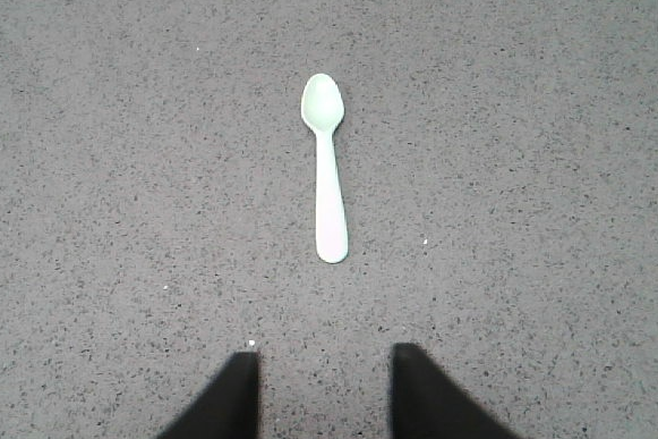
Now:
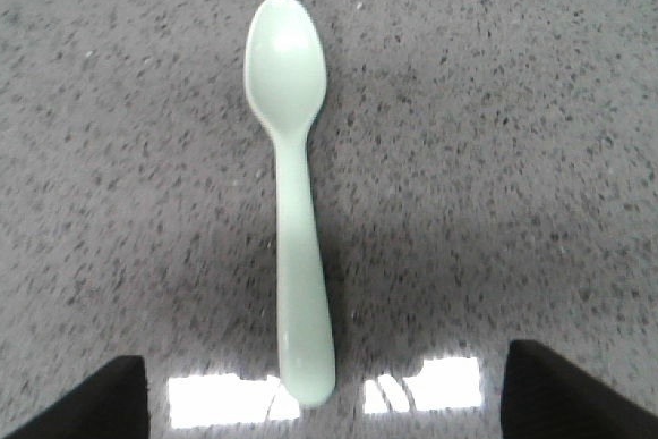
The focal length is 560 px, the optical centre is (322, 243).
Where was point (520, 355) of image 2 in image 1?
on the gripper
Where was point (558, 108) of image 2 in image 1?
[467, 126]
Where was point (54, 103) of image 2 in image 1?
[199, 124]
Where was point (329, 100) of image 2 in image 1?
[344, 122]
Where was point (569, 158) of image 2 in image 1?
[475, 148]
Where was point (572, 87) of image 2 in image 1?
[474, 118]
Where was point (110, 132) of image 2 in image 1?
[227, 136]
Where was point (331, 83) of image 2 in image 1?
[346, 114]
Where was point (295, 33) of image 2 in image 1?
[328, 89]
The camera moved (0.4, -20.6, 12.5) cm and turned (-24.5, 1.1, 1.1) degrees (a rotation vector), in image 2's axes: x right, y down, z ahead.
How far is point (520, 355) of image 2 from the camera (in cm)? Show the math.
Same point in image 1: it moves with the camera, so can't triangulate
Depth ≈ 11.3 cm
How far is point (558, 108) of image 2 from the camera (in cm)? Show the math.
Same point in image 1: (467, 126)
Lens distortion: small
Corrected for the turn = (467, 126) rotated by (24.5, -1.1, -1.1) degrees = (480, -170)
Parallax in y = -170 - 108 = -278 px
Pixels from centre = -170 - 243 = -413 px
Depth = (focal length * move down - pixels from centre * move ahead) / parallax = (560 * (-20.6) - (-413) * 12.5) / (-278) = (-11536 - (-5162.5)) / (-278) = -6373.5 / (-278) = 22.9 cm
